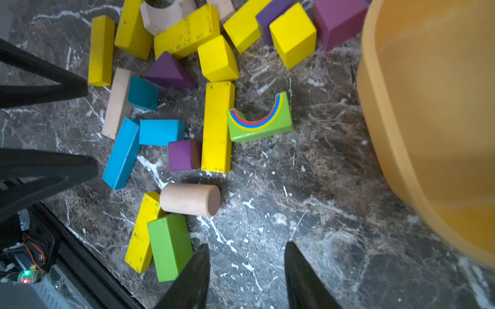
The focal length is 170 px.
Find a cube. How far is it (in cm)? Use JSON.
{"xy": [293, 29], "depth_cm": 14.8}
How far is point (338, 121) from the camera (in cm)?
16.1
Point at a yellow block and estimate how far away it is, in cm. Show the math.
Position in the image: (181, 40)
Edge pixels: (178, 22), (196, 50)
Span in pixels = √((196 - 178)² + (50 - 22)²) = 33 px
Actual span ≈ 3.5 cm
Depth = focal length × actual span / span in pixels = 170 × 3.5 / 33 = 18.0 cm
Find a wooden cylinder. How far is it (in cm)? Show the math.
Position in the image: (186, 198)
Edge pixels: (160, 196), (220, 202)
Span in pixels = √((220 - 160)² + (202 - 196)²) = 60 px
Actual span ≈ 6.5 cm
Depth = focal length × actual span / span in pixels = 170 × 6.5 / 60 = 18.4 cm
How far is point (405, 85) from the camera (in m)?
0.14
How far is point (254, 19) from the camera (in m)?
0.18
